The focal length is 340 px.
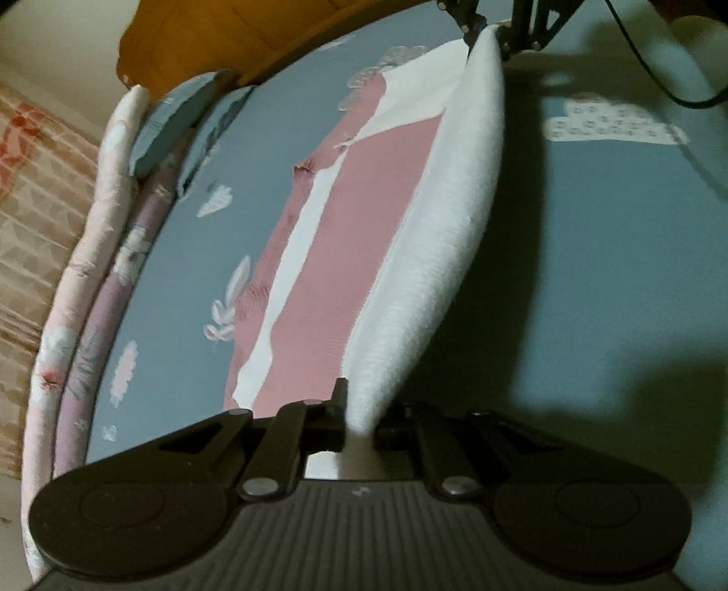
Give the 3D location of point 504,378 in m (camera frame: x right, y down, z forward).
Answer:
(0.077, 0.040, 0.165)

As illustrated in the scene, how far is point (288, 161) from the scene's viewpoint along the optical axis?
44.0 centimetres

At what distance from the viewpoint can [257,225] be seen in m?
0.409

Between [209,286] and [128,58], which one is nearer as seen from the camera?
[209,286]

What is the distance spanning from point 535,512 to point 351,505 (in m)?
0.035

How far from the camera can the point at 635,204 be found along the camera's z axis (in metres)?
0.150

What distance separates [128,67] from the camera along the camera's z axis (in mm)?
932

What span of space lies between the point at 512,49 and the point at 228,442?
27.0cm

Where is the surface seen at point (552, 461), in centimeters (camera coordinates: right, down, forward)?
(4.4, 3.6, 6.2)

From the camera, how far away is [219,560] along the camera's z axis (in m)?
0.038

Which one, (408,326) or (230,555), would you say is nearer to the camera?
(230,555)

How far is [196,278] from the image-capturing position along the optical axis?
470mm

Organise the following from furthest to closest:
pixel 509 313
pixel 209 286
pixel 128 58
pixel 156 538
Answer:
pixel 128 58 > pixel 209 286 > pixel 509 313 > pixel 156 538

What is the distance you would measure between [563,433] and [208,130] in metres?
1.044

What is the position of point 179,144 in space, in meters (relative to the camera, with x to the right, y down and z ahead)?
(-0.533, -0.474, 0.820)

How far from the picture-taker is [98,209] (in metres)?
0.689

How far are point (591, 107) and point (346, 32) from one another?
0.686 metres

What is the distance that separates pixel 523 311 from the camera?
17.3 centimetres

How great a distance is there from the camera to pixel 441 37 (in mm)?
364

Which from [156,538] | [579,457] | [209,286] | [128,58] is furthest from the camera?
[128,58]

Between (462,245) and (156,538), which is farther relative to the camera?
(462,245)

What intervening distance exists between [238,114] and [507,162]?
89.4 cm

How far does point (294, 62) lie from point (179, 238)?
22.70 inches
